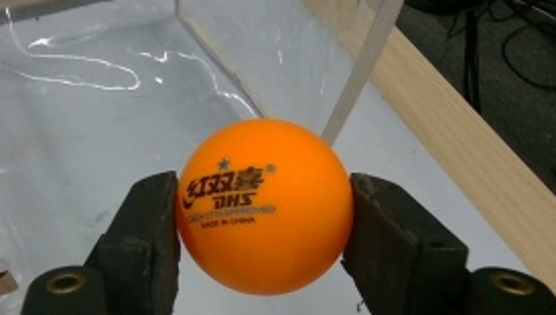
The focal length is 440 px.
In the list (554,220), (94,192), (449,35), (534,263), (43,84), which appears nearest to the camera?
(94,192)

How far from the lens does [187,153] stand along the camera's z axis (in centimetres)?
33.8

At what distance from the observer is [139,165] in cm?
32.2

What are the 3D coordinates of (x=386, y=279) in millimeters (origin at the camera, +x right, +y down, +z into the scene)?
(19, 21, 78)

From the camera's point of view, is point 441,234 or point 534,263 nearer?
point 441,234

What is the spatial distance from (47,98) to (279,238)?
12.90 inches

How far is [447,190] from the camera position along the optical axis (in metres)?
0.373

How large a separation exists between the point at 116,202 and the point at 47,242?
0.053 meters

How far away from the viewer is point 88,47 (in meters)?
0.368

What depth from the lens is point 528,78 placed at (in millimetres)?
1479

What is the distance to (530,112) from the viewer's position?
140.1cm

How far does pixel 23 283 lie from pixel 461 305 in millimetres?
274

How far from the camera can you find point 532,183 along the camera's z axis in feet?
1.394

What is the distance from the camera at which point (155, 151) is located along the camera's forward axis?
331 mm

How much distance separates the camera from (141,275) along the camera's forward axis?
0.214ft

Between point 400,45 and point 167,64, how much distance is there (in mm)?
252

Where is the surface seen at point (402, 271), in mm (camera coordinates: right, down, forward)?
(20, 18, 72)

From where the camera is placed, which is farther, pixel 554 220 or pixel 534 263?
pixel 554 220

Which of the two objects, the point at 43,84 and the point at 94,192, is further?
the point at 43,84

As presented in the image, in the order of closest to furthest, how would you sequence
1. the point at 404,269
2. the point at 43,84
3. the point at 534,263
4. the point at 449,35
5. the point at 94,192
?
the point at 404,269 < the point at 94,192 < the point at 43,84 < the point at 534,263 < the point at 449,35

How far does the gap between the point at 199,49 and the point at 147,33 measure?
0.050 meters

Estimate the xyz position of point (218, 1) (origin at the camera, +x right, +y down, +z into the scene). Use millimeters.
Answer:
(-59, -152, 433)

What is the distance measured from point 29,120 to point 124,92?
7.7 centimetres
